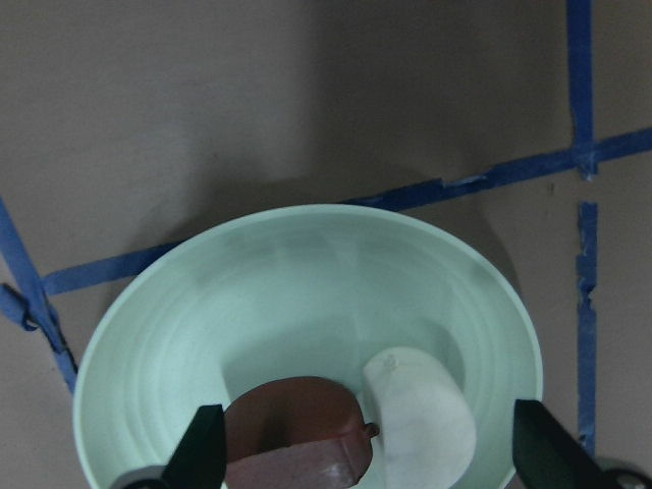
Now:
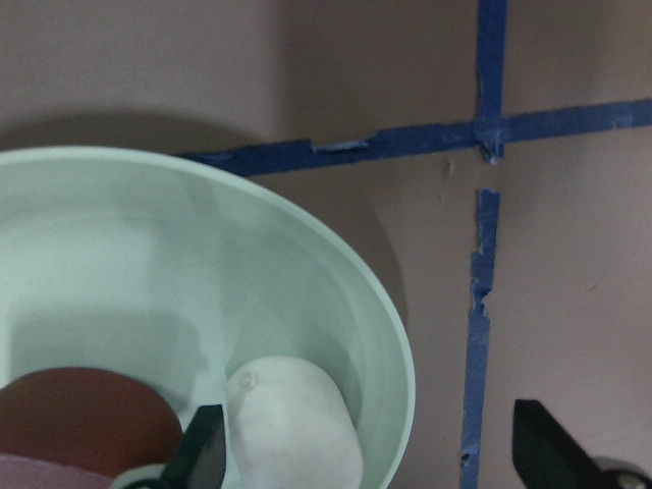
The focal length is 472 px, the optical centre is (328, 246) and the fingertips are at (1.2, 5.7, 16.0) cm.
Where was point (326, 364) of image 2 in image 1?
[445, 354]
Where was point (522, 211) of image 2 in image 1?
[618, 216]
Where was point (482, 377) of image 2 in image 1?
[592, 364]
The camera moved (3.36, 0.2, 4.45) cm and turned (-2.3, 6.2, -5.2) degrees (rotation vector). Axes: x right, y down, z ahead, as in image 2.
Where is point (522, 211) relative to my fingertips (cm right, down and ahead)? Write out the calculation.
Match in image 1: (618, 216)
Lens distortion: small
Corrected for the turn = (618, 216) rotated by (2.3, -6.2, 5.2) degrees = (555, 222)
Disparity in x = 555 - 522 = 33 px
Pixels from centre = 555 - 328 = 227 px
Depth = (focal length * move right - pixels from centre * move ahead) / disparity = (472 * 3.36 - 227 * 4.45) / 33 = (1585.92 - 1010.15) / 33 = 575.77 / 33 = 17.4 cm
Right of the camera = (x - centre x) * depth / focal length = (522 - 328) * 17.4 / 472 = 7.2 cm
Down from the camera = (y - centre y) * depth / focal length = (211 - 246) * 17.4 / 472 = -1.3 cm
From the fingertips = (right, down, depth) - fingertips = (7.2, -1.3, 17.4) - (1.2, 5.7, 16.0) = (6.0, -7.0, 1.4) cm
Would the fingertips close on that exact spot? no
